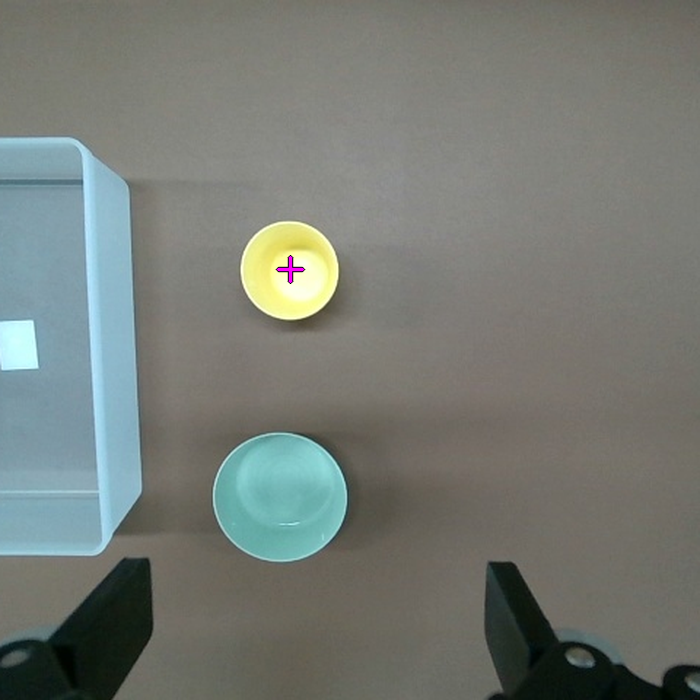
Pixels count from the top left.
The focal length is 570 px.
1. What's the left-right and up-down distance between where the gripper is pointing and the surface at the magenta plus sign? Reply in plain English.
To center the surface at the magenta plus sign on the tool axis, the gripper moves 0.053m to the left and 0.111m up.
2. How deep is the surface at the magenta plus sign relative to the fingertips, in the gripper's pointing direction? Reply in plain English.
Along the tool axis, the surface at the magenta plus sign sits beyond the tool tip by 0.378m.
